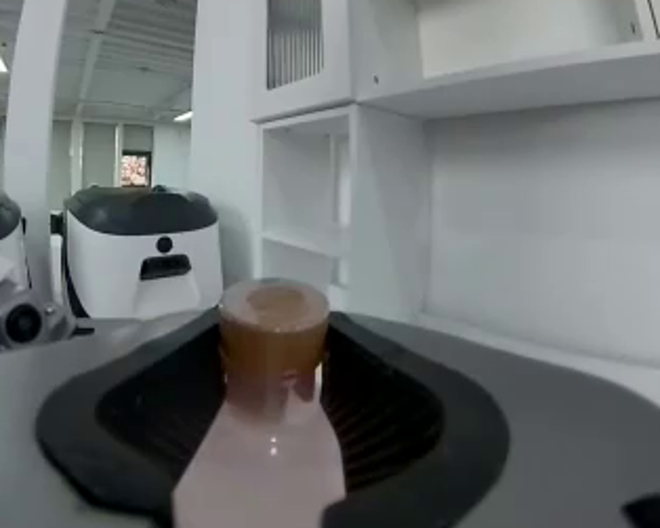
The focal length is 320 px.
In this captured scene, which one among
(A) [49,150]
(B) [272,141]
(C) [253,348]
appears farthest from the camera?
(A) [49,150]

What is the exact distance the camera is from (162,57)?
2.637m

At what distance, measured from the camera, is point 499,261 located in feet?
2.003

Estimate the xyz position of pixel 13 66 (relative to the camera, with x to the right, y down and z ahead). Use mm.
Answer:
(-1457, -811, 832)

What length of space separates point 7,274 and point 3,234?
0.824 m

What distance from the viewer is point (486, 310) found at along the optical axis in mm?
647

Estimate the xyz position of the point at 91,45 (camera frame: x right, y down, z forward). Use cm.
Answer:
(-231.0, -199.9, 204.2)

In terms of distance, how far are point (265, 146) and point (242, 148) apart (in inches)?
22.91

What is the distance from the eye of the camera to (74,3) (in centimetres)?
135.0

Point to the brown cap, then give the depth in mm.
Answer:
(272, 341), 92 mm

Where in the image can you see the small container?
[259, 476]

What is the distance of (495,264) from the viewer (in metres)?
0.617

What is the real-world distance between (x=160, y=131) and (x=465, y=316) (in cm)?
553.2

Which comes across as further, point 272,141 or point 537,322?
point 272,141

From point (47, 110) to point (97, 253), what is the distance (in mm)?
934

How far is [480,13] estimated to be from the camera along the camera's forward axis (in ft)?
1.567

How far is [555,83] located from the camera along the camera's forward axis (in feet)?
1.082

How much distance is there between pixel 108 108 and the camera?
3.798 metres

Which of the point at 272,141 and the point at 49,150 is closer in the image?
the point at 272,141
